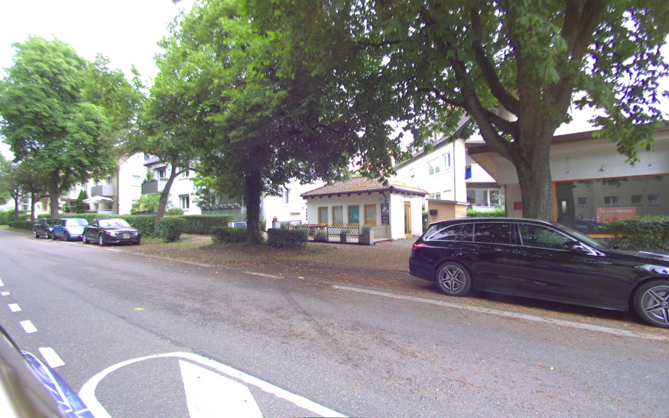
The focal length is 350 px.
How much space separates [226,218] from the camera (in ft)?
75.7

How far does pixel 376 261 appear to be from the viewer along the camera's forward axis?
11.4 meters

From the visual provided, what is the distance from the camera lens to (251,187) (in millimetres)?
14548

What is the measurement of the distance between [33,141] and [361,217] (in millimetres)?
33294

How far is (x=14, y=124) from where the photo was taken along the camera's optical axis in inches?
1091

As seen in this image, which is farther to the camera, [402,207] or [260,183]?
[402,207]

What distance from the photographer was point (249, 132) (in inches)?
384

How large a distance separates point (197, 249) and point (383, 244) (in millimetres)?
8913

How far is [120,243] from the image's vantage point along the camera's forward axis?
1758 cm

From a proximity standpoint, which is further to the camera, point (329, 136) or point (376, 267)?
point (329, 136)

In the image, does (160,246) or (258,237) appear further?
(160,246)

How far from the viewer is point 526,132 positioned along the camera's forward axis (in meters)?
8.25

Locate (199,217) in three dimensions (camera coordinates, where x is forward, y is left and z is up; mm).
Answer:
(24799, 9247, -689)

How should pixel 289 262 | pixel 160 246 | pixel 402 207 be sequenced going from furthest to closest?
pixel 402 207 > pixel 160 246 > pixel 289 262

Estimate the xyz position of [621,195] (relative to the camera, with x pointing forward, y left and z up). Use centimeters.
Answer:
(1491, -1251, 50)

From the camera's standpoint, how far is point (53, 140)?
93.7ft

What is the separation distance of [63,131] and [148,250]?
21.8m

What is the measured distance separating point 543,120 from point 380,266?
5.48m

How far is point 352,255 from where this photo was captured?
42.1 feet

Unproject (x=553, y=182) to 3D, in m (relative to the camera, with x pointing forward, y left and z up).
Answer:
(8.07, -5.21, 0.58)

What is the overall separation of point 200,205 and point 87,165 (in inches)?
450

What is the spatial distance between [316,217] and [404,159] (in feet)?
28.5

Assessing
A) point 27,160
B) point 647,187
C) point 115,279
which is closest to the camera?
point 115,279
